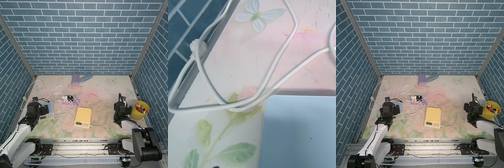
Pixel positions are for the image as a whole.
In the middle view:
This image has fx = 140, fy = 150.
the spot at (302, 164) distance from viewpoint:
6 inches
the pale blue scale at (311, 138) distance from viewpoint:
6 inches
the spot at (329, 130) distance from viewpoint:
6 inches
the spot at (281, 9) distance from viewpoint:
13 inches
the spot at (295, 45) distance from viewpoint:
10 inches
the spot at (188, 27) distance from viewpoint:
14 inches
